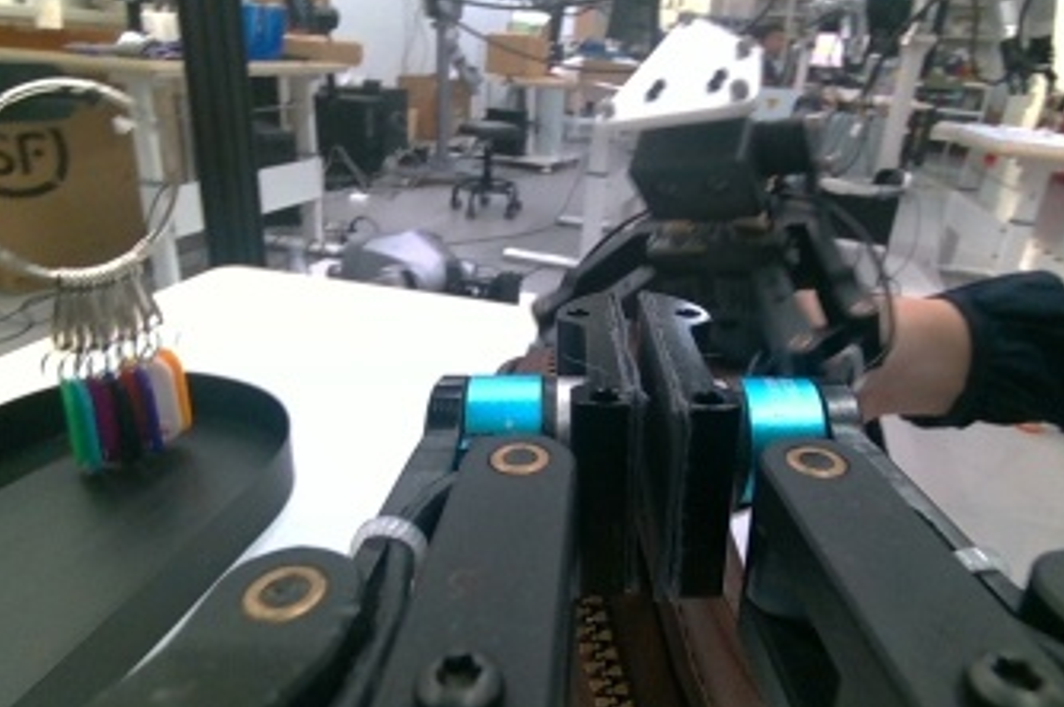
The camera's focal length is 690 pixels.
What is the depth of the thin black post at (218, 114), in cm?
117.4
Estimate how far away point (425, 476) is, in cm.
8.1
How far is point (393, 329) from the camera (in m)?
0.545
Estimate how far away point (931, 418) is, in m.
0.321
